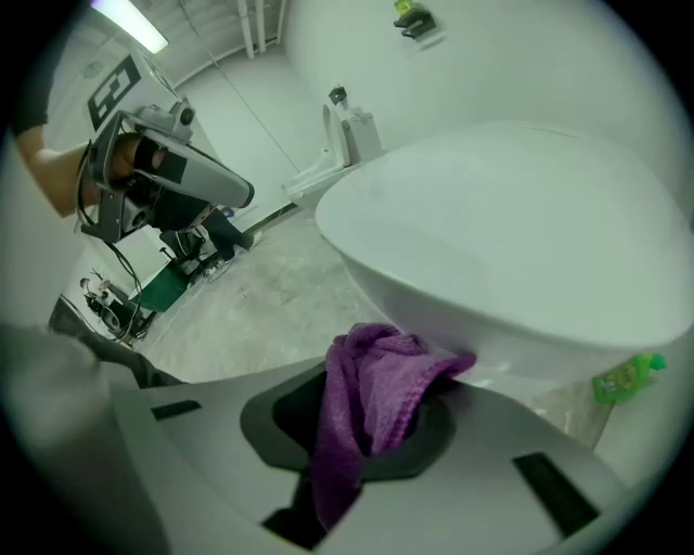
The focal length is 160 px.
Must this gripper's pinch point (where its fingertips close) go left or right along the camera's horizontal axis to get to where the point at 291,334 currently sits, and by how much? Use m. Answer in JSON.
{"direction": "left", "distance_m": 0.269}

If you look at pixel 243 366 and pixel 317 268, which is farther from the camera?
pixel 317 268

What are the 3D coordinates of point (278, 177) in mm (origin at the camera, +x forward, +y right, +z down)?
(2216, -1136, -1578)

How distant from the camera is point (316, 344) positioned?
24.95 inches

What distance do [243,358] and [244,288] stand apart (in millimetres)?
658

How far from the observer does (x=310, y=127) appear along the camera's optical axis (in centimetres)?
196.4

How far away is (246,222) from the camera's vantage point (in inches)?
93.47

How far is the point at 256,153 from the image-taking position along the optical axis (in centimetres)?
191.5

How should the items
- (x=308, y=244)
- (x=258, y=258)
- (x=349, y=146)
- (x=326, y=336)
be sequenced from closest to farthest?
(x=326, y=336) < (x=349, y=146) < (x=308, y=244) < (x=258, y=258)

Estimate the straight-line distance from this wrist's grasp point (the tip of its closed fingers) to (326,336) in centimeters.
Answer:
57.1

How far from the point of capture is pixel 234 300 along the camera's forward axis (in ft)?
3.71

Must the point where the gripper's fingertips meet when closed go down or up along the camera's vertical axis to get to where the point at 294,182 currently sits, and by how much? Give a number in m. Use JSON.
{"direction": "up", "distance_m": 1.256}

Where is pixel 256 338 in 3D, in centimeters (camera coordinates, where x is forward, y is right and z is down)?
(77.4, -50.1, 32.6)

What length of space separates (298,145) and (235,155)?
97.4 cm

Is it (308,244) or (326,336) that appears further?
(308,244)

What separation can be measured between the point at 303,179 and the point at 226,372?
2.09 meters

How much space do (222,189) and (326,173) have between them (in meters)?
1.03

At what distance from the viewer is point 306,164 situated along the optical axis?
7.461 feet

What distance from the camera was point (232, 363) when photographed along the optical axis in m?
0.71

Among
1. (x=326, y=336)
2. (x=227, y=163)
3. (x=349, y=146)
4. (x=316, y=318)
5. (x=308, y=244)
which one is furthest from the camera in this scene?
(x=227, y=163)

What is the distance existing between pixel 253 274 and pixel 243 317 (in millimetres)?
480

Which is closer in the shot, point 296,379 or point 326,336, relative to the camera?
point 296,379

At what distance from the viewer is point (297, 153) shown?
7.020 feet

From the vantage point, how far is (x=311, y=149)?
2.16m

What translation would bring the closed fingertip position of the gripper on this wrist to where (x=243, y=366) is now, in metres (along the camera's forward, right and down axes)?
(0.566, -0.527, 0.393)

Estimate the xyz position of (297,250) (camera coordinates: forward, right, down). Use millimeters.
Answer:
(1275, -426, -215)

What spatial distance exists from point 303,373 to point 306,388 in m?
0.01
